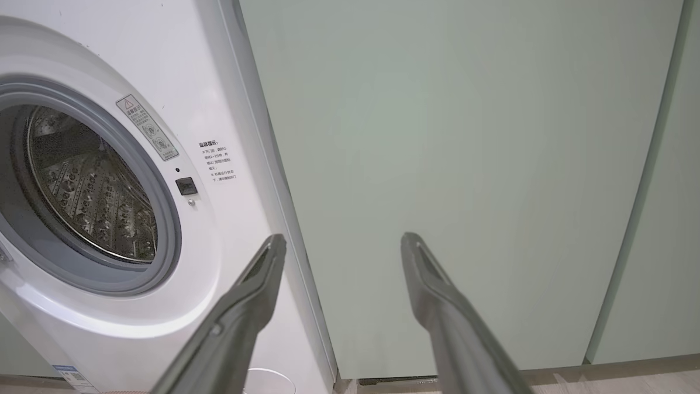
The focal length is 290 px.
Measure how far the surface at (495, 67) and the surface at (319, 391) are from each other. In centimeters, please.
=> ~58.0 cm
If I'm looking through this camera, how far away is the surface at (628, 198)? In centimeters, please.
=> ~34.7 cm
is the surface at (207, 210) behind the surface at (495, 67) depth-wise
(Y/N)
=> Y
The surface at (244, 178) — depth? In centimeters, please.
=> ~34.2 cm
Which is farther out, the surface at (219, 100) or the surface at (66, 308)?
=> the surface at (66, 308)
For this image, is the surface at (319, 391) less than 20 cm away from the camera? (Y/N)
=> N
